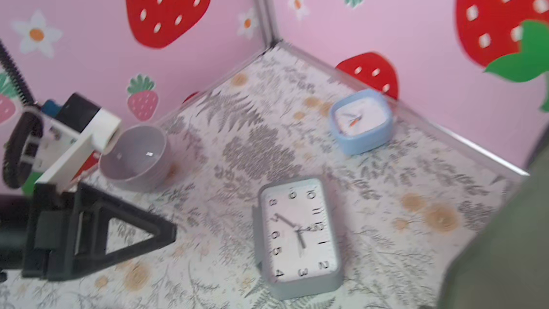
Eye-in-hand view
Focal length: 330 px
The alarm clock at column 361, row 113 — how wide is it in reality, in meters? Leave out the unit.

0.096

